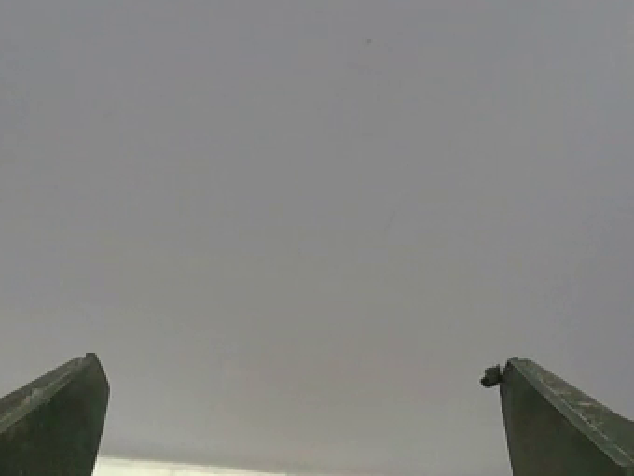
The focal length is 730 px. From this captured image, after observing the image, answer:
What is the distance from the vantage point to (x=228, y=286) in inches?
30.06

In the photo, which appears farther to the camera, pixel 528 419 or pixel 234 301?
pixel 234 301

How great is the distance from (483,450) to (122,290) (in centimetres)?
52.6

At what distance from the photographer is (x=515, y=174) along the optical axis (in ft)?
2.713

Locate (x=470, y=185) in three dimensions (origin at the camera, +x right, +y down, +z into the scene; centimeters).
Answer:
(17.1, -5.7, 81.3)

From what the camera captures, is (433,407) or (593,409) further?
(433,407)

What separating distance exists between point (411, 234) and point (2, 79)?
43.1cm

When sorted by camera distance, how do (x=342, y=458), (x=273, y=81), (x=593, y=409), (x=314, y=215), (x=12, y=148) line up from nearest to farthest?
(x=593, y=409) → (x=12, y=148) → (x=273, y=81) → (x=314, y=215) → (x=342, y=458)

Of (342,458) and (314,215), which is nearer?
(314,215)

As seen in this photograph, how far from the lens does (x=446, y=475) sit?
37.23 inches

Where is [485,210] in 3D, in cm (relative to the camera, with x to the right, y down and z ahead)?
(19.2, -3.1, 83.0)

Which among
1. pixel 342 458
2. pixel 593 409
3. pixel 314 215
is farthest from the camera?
pixel 342 458

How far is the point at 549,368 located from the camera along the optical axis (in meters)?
0.940

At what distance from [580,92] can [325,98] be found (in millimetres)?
299

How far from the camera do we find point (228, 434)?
2.697 feet

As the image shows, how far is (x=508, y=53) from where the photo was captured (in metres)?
0.773

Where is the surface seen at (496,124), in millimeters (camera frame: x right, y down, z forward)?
(195, -122, 797)

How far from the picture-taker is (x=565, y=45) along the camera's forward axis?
2.593 ft

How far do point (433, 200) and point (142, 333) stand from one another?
342mm

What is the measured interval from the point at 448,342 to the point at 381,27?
376 mm

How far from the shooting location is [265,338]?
797 mm

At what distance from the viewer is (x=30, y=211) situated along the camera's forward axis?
0.680 m

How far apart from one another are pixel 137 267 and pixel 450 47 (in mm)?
385
